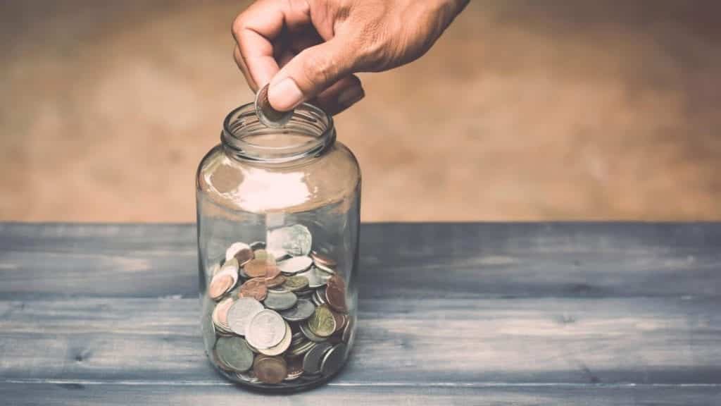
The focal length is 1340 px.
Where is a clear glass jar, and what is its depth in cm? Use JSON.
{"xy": [278, 249], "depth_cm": 81.8}
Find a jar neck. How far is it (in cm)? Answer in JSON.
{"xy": [277, 141], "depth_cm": 86.9}
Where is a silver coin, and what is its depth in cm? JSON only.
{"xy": [291, 240], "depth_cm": 82.6}
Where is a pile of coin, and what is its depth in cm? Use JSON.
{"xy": [278, 310], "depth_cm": 77.8}
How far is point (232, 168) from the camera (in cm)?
81.4
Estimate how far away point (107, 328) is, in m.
0.856
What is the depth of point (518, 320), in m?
0.872
